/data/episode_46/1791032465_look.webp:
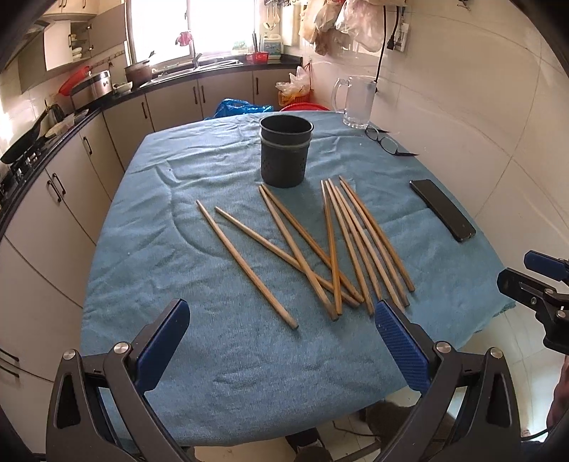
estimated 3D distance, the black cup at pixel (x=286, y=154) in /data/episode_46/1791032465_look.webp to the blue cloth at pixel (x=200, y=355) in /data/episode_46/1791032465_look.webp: 28cm
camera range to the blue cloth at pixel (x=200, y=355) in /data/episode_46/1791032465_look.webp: 18cm
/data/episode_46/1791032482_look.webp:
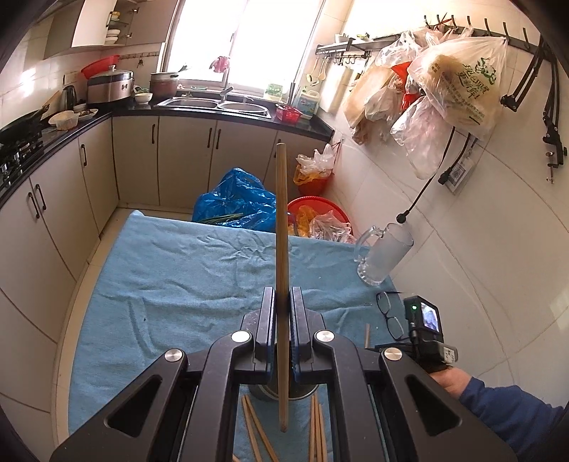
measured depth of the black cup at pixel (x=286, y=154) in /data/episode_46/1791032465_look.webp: 30cm
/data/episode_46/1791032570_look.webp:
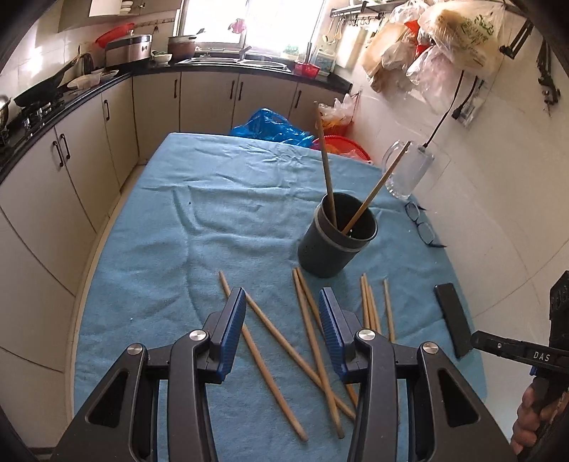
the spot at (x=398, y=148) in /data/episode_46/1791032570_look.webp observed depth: 47cm
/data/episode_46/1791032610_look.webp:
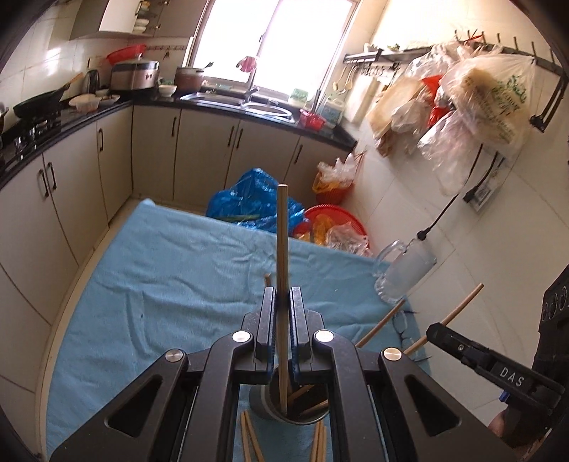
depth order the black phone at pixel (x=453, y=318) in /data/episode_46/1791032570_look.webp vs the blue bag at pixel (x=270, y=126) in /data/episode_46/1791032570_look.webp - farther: the blue bag
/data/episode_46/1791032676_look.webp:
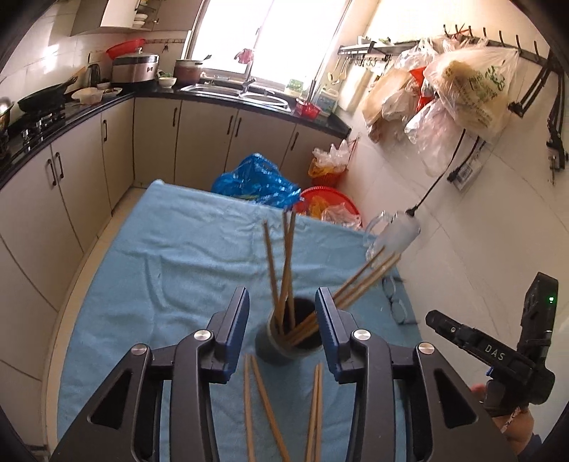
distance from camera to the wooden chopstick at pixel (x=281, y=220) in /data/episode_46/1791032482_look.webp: 11cm
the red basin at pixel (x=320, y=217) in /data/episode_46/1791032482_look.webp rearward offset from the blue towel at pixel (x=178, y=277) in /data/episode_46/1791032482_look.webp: 57cm
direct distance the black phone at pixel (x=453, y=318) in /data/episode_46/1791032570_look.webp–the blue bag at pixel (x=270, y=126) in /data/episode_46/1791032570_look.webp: 88cm
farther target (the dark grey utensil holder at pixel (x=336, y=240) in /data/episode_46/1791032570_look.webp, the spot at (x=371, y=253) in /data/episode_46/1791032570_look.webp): the spot at (x=371, y=253) in /data/episode_46/1791032570_look.webp
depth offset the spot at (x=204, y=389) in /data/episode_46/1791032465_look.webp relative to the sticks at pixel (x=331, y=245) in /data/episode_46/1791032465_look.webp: -11cm
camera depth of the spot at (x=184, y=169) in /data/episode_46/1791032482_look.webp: 127cm
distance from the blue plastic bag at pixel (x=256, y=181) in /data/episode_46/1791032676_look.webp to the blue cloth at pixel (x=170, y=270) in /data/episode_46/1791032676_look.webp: 59cm
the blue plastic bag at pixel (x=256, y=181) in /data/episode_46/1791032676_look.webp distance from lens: 86cm
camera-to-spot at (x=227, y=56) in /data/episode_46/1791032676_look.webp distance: 130cm
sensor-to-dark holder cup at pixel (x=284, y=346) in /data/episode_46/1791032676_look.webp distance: 24cm
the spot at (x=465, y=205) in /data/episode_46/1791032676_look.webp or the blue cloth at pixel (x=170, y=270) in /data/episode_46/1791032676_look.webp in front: the blue cloth at pixel (x=170, y=270) in /data/episode_46/1791032676_look.webp
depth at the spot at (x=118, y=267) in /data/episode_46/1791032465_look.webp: 24cm
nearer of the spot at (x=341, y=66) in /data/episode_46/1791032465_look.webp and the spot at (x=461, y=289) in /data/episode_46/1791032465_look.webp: the spot at (x=461, y=289) in /data/episode_46/1791032465_look.webp
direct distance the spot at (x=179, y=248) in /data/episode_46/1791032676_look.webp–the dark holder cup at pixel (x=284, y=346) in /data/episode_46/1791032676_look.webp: 27cm
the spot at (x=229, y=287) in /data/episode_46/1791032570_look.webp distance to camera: 27cm
